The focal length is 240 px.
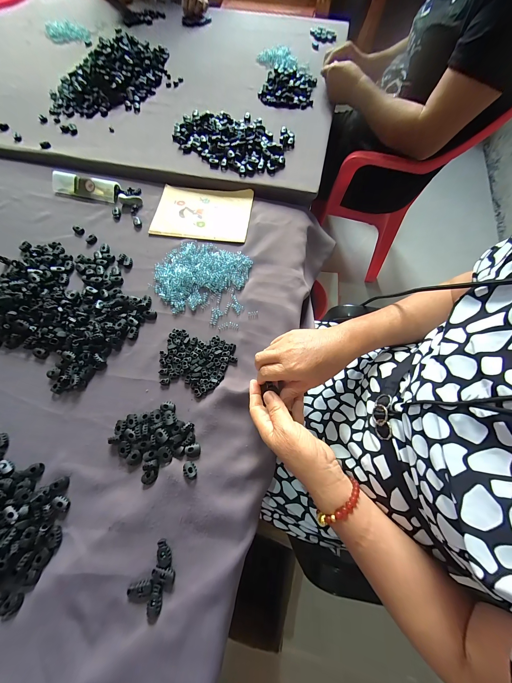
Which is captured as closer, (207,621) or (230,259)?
(207,621)

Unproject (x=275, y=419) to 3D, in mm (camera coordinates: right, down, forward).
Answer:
(24, 99, 310)

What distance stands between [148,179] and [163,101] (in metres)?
0.31

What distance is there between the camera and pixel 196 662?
0.28m

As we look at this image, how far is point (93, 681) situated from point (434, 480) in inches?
17.04

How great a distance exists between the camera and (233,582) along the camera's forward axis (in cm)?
30.8

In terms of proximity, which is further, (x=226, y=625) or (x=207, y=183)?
(x=207, y=183)

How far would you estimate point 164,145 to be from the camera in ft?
2.01

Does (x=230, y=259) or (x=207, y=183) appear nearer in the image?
(x=230, y=259)

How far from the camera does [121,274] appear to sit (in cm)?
48.2

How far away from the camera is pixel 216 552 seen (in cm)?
31.7

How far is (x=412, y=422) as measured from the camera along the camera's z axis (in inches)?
9.67

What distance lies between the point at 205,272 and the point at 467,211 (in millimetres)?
1470

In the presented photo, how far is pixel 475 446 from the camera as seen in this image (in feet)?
0.65

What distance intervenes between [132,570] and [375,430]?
0.36 meters

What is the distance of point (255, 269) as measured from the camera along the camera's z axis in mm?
484

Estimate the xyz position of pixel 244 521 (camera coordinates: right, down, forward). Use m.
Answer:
(-0.015, 0.248, 0.334)

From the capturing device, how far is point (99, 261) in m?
0.49

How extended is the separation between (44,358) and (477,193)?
179.7 centimetres

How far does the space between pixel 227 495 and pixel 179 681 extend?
0.19 meters

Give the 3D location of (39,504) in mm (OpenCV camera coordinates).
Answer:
(-297, 223, 332)

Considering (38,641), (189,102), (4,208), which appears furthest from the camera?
(189,102)

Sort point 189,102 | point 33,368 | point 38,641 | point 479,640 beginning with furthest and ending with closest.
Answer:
1. point 189,102
2. point 33,368
3. point 38,641
4. point 479,640
